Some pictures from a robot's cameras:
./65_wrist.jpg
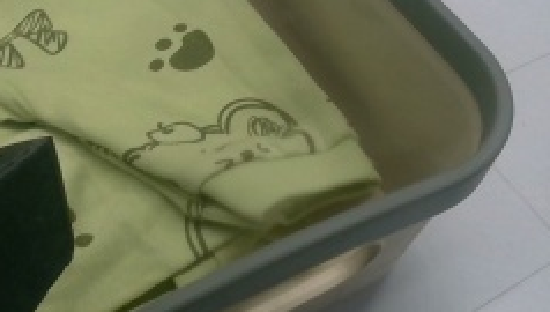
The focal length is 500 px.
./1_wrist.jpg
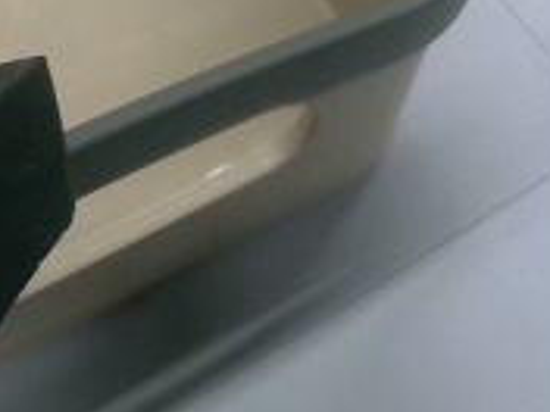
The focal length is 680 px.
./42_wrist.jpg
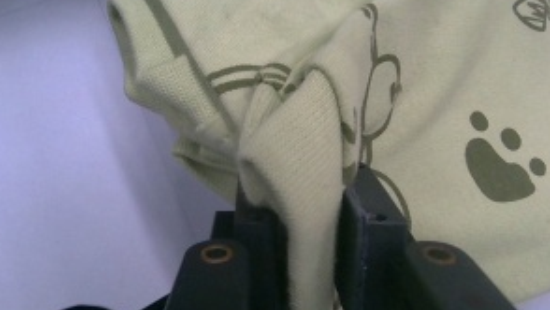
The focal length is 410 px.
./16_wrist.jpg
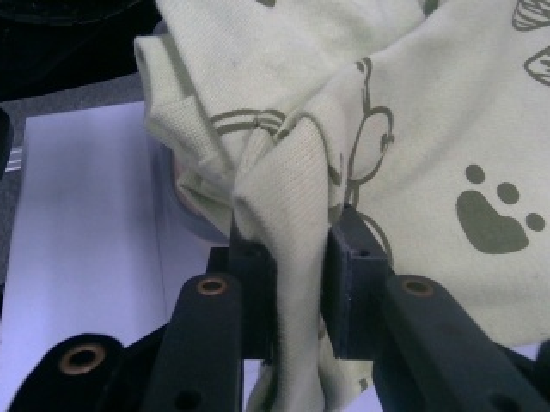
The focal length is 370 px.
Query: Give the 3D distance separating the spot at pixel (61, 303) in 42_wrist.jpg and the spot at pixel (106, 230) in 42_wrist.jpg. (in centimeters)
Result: 3.4 centimeters
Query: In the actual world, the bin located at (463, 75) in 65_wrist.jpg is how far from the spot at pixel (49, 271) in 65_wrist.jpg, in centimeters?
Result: 12.7 centimeters
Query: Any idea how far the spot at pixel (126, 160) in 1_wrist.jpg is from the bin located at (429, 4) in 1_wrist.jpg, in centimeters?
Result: 6.0 centimeters
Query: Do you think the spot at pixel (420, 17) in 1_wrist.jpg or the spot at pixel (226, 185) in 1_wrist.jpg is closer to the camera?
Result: the spot at pixel (420, 17) in 1_wrist.jpg
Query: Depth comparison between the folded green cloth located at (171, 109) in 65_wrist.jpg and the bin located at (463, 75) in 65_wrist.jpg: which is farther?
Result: the folded green cloth
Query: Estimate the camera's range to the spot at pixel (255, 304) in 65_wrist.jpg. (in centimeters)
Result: 14.1 centimeters
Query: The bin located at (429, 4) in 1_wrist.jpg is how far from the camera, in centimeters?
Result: 12.0 centimeters
